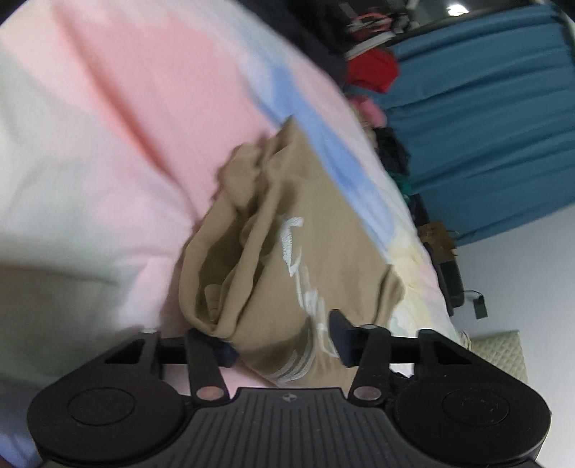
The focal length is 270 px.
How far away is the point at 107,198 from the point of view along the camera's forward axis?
0.119m

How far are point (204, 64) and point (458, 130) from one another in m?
1.730

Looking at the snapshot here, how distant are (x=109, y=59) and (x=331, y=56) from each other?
51.4cm

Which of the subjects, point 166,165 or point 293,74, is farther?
point 293,74

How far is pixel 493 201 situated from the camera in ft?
5.230

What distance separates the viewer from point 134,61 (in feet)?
0.457

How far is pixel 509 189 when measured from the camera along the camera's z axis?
1477mm

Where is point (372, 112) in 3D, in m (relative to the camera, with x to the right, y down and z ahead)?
(0.452, -0.768, 1.284)

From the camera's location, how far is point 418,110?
1334 millimetres

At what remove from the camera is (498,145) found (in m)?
1.300

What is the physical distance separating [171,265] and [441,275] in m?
1.562

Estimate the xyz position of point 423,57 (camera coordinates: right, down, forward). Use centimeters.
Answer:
(76.0, -110.2, 107.6)

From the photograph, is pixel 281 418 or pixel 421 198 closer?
pixel 281 418

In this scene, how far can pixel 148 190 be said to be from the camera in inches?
5.72

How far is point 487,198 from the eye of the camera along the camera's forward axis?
159.5 centimetres

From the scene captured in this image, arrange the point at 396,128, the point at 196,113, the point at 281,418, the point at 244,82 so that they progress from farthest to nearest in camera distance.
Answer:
the point at 396,128 → the point at 244,82 → the point at 196,113 → the point at 281,418

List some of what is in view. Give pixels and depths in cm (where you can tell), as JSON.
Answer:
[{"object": "pastel bedspread", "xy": [108, 126], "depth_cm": 12.4}, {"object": "tan garment", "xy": [305, 223]}]

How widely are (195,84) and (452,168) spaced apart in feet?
6.093
